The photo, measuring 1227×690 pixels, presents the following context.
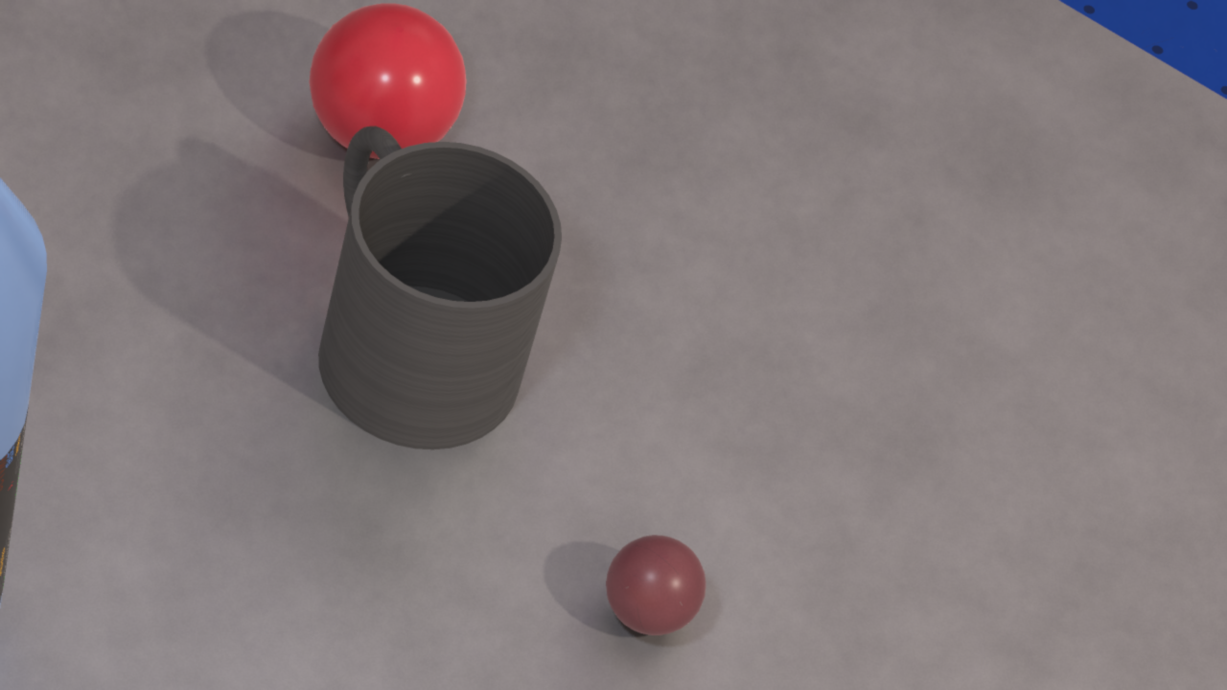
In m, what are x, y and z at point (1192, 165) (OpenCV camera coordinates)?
(0.262, -0.081, 1.842)

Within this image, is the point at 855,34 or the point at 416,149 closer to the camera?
the point at 416,149

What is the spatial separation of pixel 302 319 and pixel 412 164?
94mm

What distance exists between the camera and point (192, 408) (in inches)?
64.95

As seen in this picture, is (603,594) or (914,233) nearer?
(603,594)

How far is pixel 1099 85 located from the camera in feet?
6.105

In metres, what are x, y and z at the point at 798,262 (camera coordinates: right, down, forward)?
(0.080, -0.036, 1.761)

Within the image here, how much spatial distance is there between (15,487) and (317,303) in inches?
10.02

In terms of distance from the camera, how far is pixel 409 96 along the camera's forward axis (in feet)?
5.586

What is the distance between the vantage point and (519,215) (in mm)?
1650

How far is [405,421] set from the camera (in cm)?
164.6

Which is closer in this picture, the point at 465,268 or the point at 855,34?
the point at 465,268

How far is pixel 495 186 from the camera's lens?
5.408 ft

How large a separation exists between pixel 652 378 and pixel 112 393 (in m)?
0.227

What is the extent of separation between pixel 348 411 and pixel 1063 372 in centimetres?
31.6

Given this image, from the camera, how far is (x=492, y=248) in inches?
65.95

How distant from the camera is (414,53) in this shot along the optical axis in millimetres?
1704
